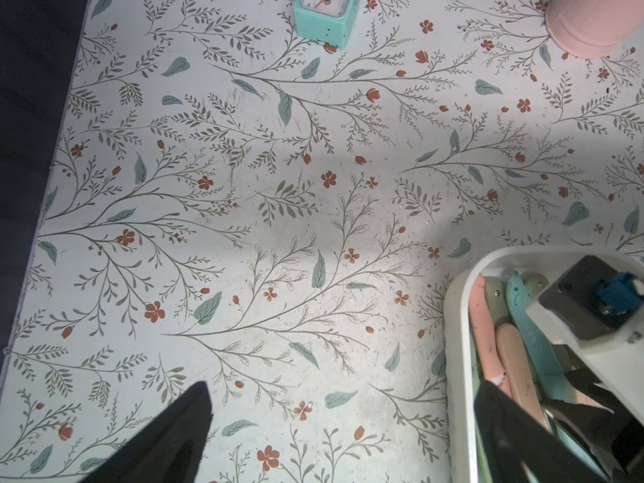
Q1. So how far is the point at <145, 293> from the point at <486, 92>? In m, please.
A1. around 0.411 m

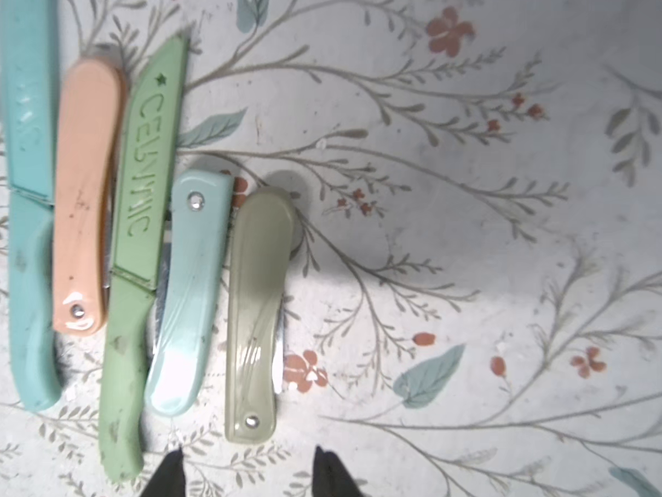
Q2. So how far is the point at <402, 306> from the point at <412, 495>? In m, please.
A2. around 0.084 m

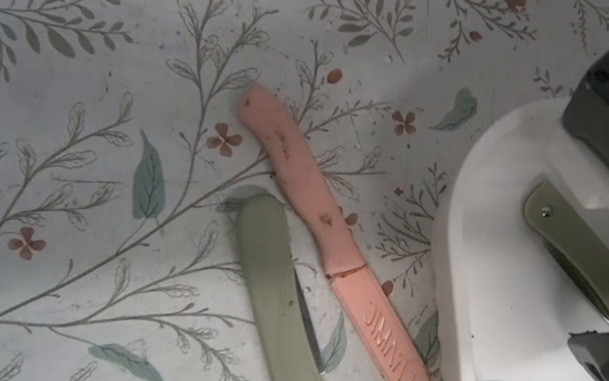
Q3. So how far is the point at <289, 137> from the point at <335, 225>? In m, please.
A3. around 0.042 m

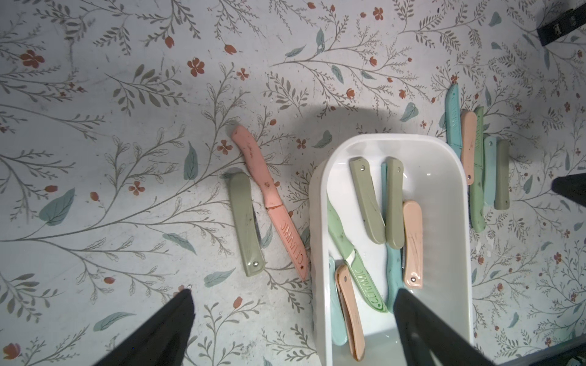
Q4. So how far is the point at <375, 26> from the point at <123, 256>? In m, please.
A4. around 0.371 m

